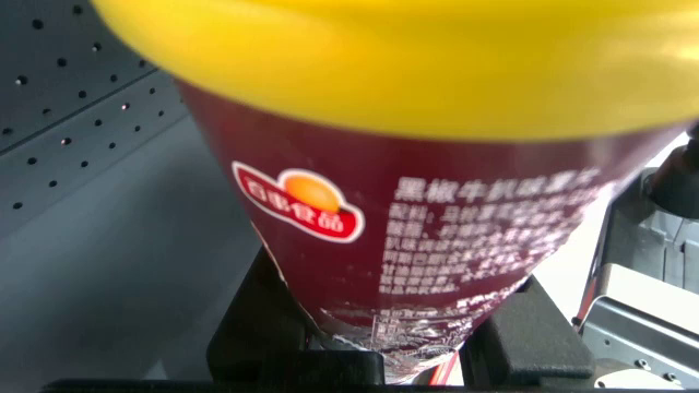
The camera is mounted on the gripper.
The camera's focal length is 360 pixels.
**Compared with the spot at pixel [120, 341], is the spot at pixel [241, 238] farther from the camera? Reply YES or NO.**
YES

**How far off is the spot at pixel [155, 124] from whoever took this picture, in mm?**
~317 mm

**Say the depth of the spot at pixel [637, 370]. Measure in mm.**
~360 mm

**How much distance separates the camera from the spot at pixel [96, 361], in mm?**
~199 mm

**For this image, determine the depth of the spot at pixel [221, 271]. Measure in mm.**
~241 mm

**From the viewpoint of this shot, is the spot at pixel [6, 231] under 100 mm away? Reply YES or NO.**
NO

